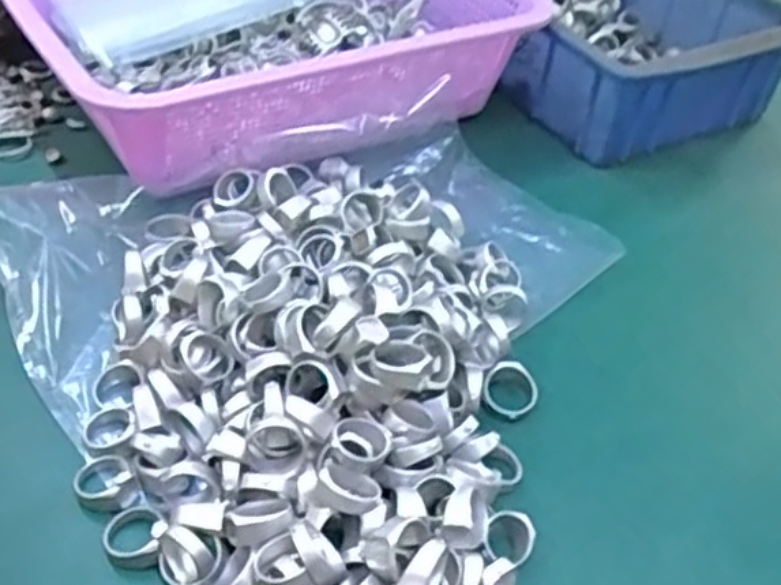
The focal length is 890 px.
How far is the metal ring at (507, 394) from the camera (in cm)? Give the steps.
Edge pixels: (510, 360), (510, 422)
Physical span ≈ 2.9 cm
Apparent span = 422 − 360 = 62 px
Distance from the camera = focal length × physical span ÷ apparent span = 890 × 2.9 ÷ 62 = 41.6 cm
